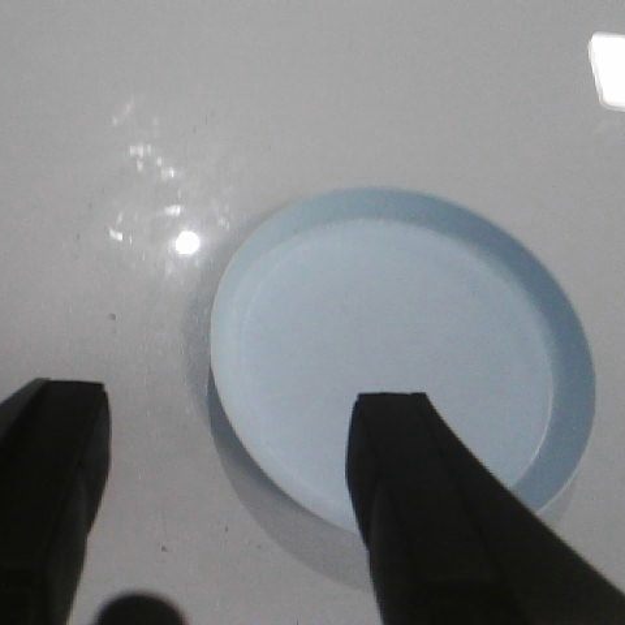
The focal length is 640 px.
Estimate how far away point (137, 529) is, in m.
0.28
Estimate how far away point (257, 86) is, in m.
0.41
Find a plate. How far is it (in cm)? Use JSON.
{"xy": [365, 289], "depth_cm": 34.3}
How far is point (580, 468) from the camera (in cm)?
29.1
